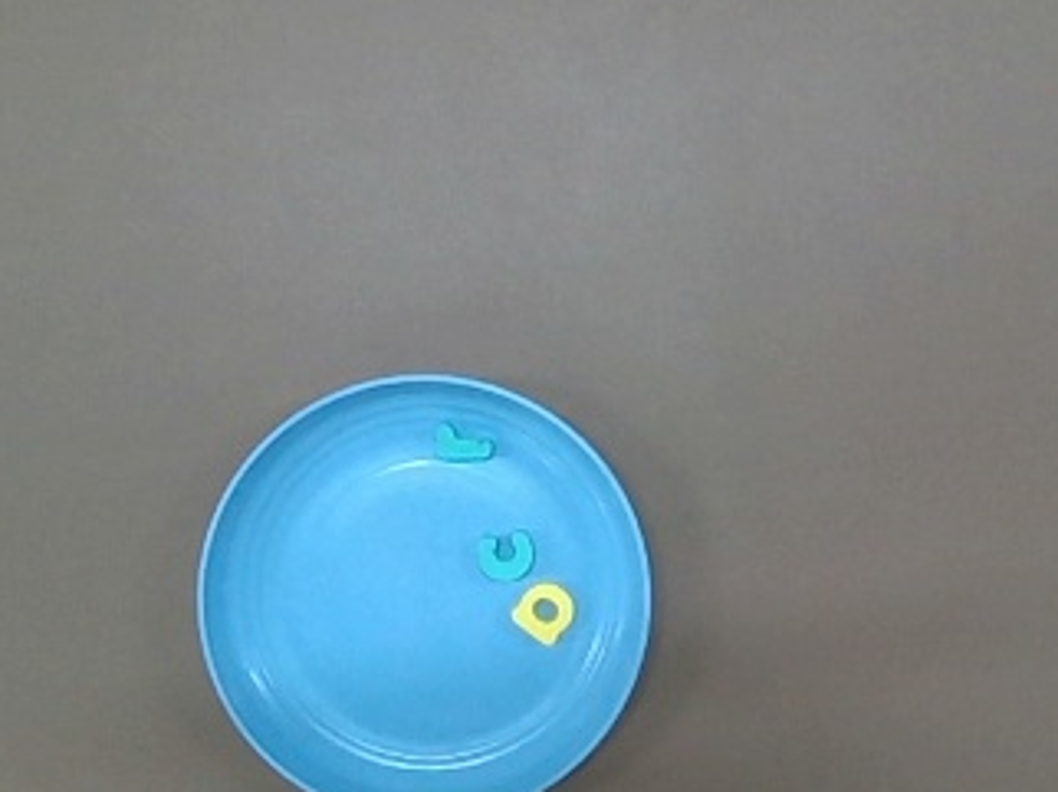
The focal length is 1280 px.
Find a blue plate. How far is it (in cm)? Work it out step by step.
Pixel: (422, 563)
Edges: (202, 599), (648, 599)
Size in pixels = 648 - 202 = 446 px
Actual size ~ 19.6 cm
Distance = focal length * actual size / size in pixels = 1280 * 19.6 / 446 = 56.3 cm
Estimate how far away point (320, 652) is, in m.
0.572
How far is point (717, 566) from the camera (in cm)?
58.6
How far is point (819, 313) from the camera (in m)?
0.584
